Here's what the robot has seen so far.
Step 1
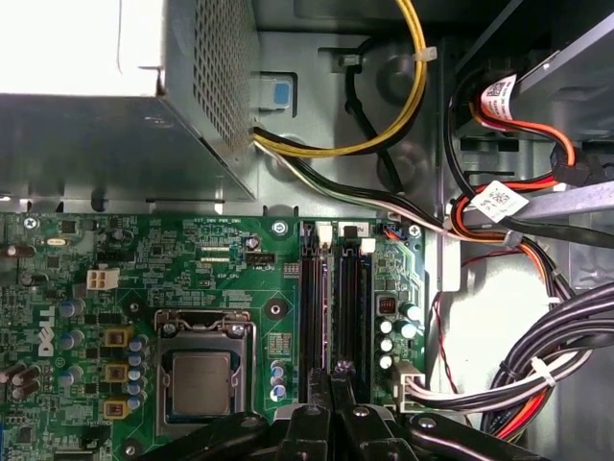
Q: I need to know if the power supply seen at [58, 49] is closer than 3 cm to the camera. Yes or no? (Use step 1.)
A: no
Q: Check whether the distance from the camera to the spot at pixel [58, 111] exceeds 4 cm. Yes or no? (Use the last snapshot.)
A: yes
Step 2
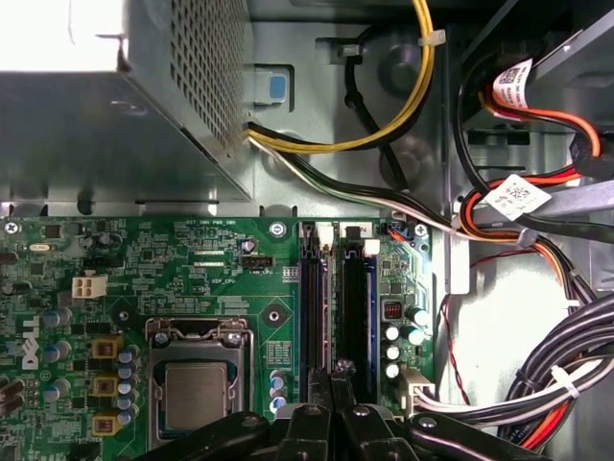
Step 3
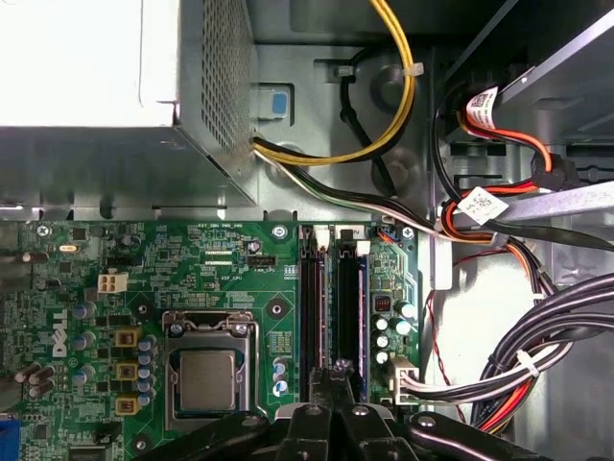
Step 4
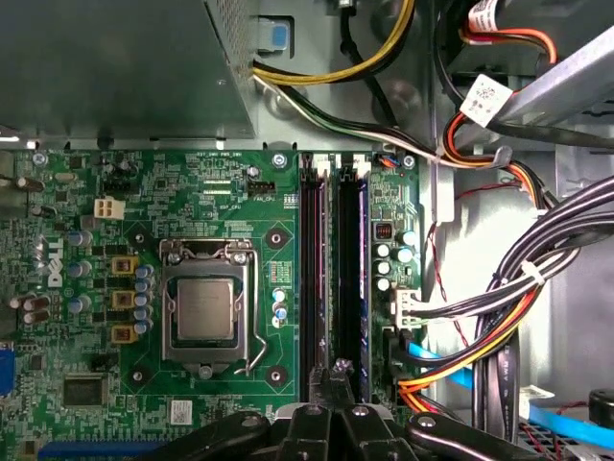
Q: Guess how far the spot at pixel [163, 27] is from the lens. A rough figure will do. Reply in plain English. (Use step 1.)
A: 6 cm or so.
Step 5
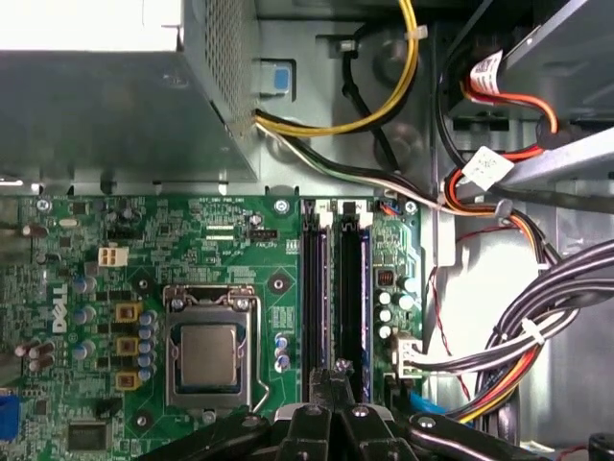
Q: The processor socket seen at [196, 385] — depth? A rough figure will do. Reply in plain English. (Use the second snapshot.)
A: That's 18 cm.
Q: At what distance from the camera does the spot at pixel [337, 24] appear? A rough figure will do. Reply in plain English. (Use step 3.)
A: About 21 cm.
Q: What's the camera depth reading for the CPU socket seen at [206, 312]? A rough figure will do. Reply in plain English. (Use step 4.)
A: The CPU socket seen at [206, 312] sits about 20 cm away.
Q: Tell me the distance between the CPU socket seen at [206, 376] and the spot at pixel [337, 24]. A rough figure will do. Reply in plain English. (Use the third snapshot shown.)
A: It comes to 21 cm.
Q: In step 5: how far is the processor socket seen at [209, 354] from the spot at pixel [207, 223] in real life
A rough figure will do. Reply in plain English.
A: The distance is about 7 cm.
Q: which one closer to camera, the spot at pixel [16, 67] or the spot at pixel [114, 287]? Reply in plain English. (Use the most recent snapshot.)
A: I'd say the spot at pixel [16, 67].
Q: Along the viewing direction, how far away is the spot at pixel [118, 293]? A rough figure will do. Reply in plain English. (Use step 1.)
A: It's roughly 20 cm from the lens.
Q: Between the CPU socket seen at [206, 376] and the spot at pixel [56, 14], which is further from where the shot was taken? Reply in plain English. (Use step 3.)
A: The CPU socket seen at [206, 376] lies farther out.
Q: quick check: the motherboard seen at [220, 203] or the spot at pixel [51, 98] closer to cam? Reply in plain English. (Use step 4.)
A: Pretty sure it's the spot at pixel [51, 98].
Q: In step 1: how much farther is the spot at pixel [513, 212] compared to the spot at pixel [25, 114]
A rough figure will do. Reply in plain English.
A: Looks like 6 cm.
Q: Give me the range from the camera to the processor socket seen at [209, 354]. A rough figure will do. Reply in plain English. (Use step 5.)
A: I'd estimate 20 cm.
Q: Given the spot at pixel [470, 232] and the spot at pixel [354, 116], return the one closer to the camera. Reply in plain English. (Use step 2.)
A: The closer one is the spot at pixel [470, 232].
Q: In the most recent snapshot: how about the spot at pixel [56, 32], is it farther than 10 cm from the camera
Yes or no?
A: no
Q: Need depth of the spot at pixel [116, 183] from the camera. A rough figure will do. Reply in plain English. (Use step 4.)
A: Approximately 21 cm.
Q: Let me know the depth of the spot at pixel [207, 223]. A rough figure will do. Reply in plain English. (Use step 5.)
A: Around 21 cm.
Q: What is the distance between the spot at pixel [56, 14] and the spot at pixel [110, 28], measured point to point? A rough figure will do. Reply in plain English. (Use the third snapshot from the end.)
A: Roughly 1 cm.
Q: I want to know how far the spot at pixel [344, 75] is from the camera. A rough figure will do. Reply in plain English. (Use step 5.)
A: It's about 23 cm away.
